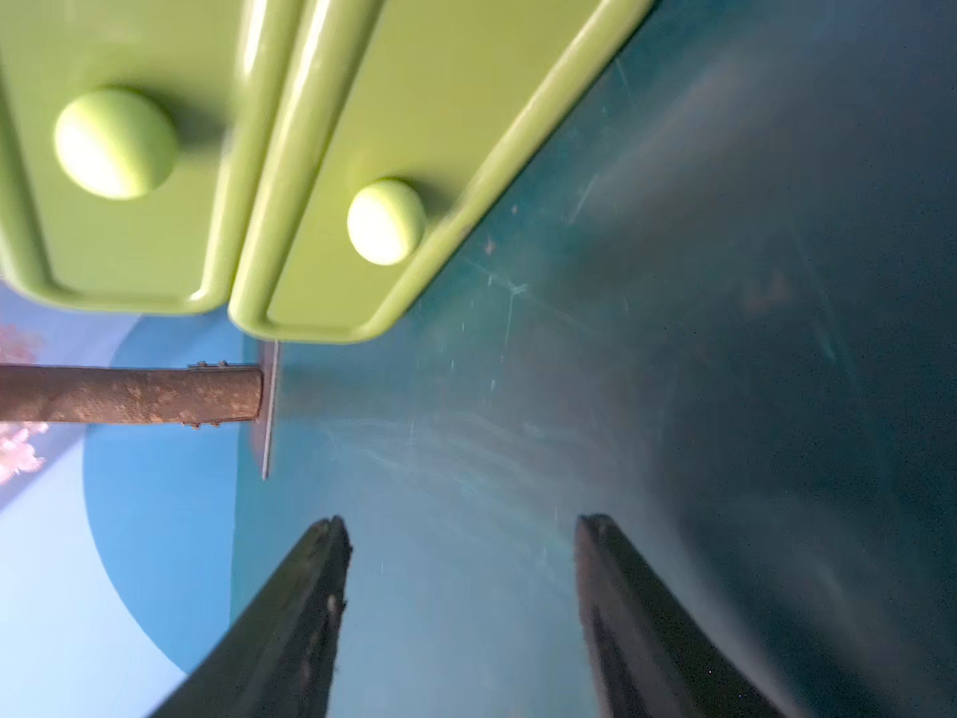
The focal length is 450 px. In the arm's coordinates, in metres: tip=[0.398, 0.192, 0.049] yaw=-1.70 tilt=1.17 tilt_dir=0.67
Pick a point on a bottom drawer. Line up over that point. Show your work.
Bottom drawer: at (434, 90)
Going straight down, the gripper lands at: (585, 543)
Gap right in the image ≈ 0.000 m
Gap up in the image ≈ 0.103 m
Image right, in the arm's axes = (cos(yaw), sin(yaw)) = (cos(-1.70), sin(-1.70)) = (-0.129, -0.992)
Image up, in the arm's axes = (-sin(yaw), cos(yaw)) = (0.992, -0.129)
Move = gap right × image right + gap up × image up = 0.000 × (-0.129, -0.992) + 0.103 × (0.992, -0.129) = (0.102, -0.013) m
Target = tip + move = (0.398, 0.192) + (0.102, -0.013) = (0.500, 0.179) m
Length of the move = √(0.102² + (-0.013)²) = 0.103 m
Lined up before the move (within 0.02 m)? 0.103 ≥ 0.02, so no
